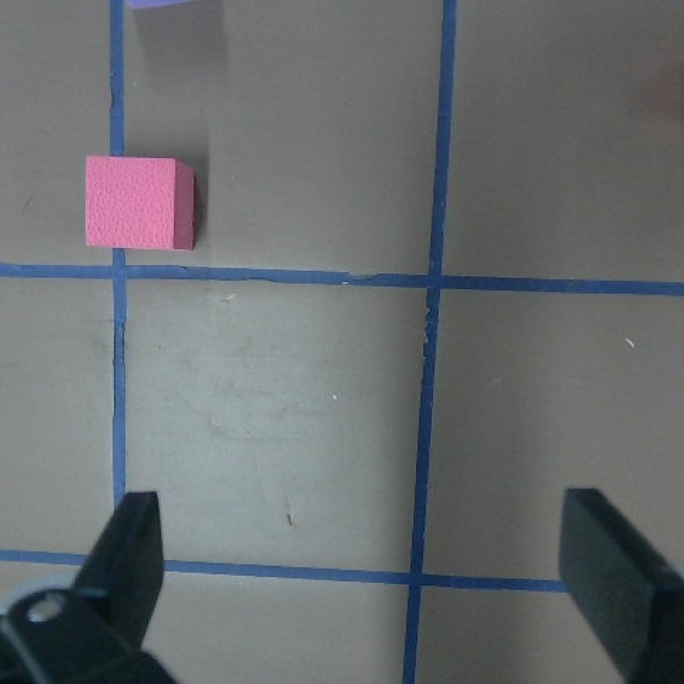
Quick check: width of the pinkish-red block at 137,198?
7.4 cm.
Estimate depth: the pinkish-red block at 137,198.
44.3 cm.
